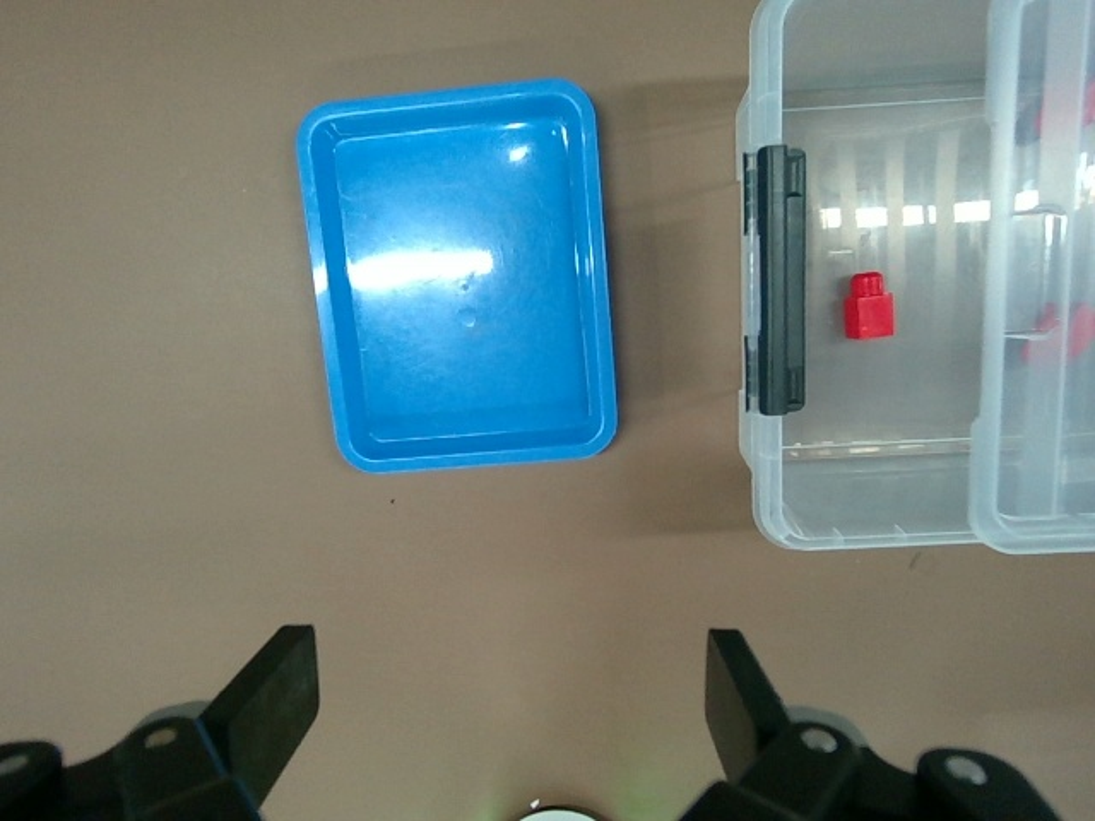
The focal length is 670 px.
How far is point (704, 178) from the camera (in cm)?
59.5
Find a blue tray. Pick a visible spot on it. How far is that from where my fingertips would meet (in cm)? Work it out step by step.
Where the fingertips would meet: at (511, 668), depth ~ 16.4 cm
Blue tray: at (454, 200), depth ~ 60.6 cm
Forward = object depth - fingertip depth = 60.6 - 16.4 = 44.2 cm
Right of the fingertips ~ -8.0 cm
Down from the fingertips ~ -26.1 cm
Total distance = sqrt(forward**2 + right**2 + down**2) = sqrt(44.2**2 + (-8.0)**2 + (-26.1)**2) = 52.0 cm
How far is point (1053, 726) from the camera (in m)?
0.67
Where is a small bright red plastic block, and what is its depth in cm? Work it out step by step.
Pixel: (868, 308)
Opposite edges: (869, 272), (869, 337)
Span in the image = 337 - 272 = 65 px
Actual span ~ 5.7 cm
Distance = focal length * actual span / span in the image = 670 * 5.7 / 65 = 58.8 cm
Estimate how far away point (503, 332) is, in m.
0.62
